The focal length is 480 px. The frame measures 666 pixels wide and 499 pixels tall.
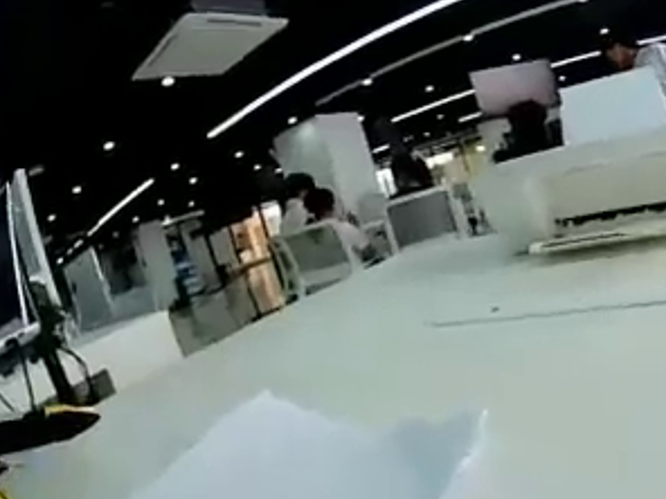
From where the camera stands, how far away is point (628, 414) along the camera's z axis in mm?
194

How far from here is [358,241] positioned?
120.87 inches

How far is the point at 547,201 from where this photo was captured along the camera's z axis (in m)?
0.66

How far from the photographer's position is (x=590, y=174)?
606mm

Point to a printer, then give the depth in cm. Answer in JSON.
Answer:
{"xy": [613, 178], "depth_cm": 59.2}

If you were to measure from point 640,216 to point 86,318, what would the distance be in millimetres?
4051

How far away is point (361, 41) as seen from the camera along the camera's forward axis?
444.5 cm

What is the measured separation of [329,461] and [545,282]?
359mm

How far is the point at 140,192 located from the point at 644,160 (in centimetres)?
551.3

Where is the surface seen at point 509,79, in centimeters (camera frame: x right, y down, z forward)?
(116.0, -119.9, 294.4)

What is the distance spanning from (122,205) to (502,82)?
4335mm

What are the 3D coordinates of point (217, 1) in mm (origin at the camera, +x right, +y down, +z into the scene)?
(-847, -1768, 2956)

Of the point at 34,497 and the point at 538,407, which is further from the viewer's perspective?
the point at 34,497

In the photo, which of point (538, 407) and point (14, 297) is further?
point (14, 297)

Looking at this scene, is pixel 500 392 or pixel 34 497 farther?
pixel 34 497

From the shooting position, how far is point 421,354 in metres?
0.40

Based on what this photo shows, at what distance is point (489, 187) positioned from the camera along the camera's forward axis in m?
0.69

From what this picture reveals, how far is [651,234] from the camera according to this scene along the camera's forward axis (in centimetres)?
49.6
